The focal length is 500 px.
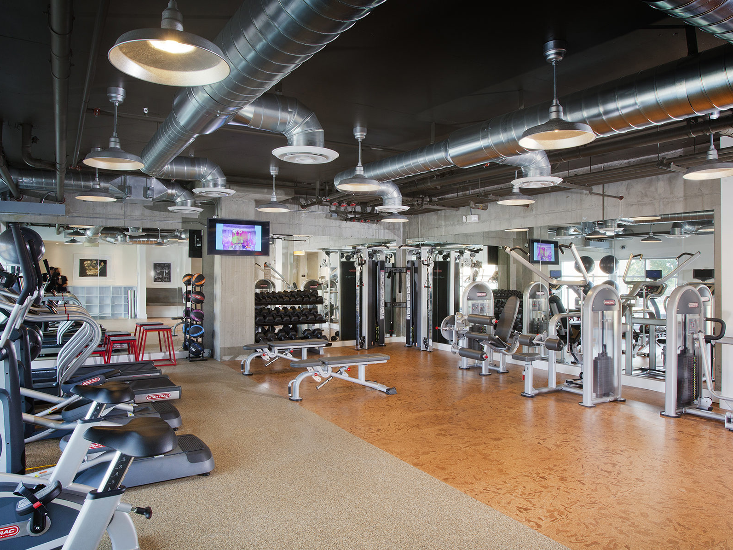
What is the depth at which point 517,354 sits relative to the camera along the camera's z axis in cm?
689

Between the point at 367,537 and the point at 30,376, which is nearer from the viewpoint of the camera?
the point at 367,537

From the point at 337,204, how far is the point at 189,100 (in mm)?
6179

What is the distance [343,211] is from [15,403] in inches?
307

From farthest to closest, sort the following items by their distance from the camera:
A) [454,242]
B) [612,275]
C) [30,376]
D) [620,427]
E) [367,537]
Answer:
[454,242] > [612,275] > [620,427] > [30,376] > [367,537]

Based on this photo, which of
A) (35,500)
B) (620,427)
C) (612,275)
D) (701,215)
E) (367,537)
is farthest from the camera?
(612,275)

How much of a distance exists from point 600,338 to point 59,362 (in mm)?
6382

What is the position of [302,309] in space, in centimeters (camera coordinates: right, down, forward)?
(-135, 73, 1046)

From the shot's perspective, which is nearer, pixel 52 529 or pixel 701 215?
pixel 52 529

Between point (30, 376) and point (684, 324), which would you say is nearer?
point (30, 376)

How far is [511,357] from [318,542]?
5.35 metres

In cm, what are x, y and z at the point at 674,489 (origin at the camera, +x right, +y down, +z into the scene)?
(234, 162, 377)

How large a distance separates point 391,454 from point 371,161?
17.2ft

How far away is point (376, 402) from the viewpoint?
249 inches

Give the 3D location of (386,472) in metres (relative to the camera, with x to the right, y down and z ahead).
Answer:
(0.16, 1.59, 4.02)

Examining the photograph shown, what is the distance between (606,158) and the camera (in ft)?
24.2

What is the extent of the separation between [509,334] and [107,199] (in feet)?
21.3

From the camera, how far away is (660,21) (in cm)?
367

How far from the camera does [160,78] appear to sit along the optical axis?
3.13 meters

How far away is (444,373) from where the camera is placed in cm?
840

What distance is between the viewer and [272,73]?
3289mm

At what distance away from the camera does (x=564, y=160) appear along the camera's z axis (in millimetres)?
6591

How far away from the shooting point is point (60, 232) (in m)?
11.1
